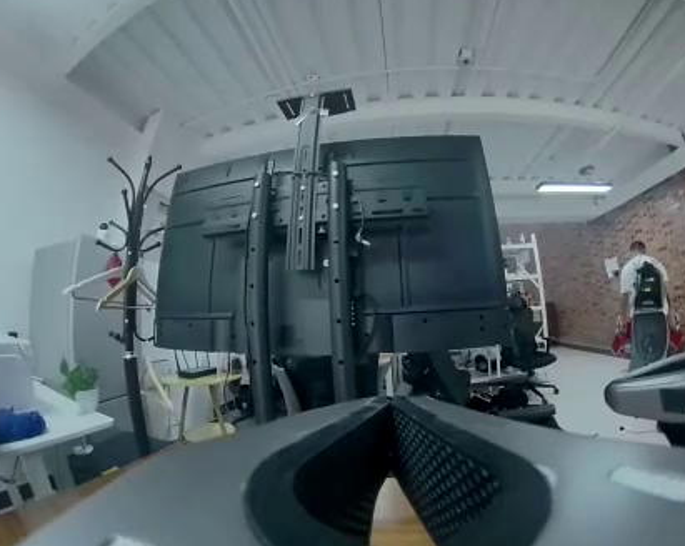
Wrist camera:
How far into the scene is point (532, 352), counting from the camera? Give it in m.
2.072 m.
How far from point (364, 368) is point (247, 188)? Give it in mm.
803 mm.
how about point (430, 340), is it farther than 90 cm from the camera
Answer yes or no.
No.
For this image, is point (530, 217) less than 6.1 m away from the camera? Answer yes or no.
Yes.
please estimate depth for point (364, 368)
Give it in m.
1.007 m.
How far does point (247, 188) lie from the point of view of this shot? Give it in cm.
78.8 cm.
